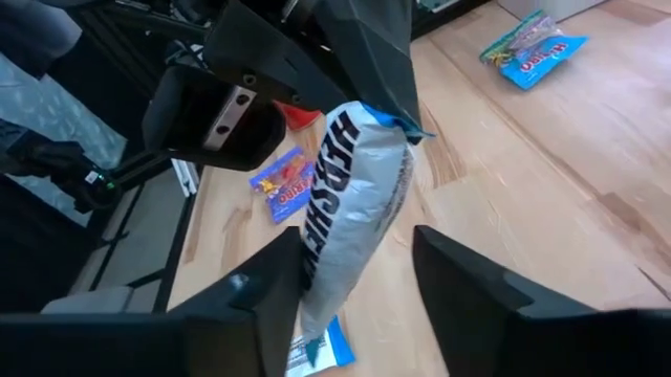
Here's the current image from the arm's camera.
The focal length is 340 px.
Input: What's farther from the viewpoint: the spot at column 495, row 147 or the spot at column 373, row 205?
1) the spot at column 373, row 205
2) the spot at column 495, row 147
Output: 2
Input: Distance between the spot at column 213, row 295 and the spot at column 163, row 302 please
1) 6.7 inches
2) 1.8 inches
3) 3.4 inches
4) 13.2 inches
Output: 4
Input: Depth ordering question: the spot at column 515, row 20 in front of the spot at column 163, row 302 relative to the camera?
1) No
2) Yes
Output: 1
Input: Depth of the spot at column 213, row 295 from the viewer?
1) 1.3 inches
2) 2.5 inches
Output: 2
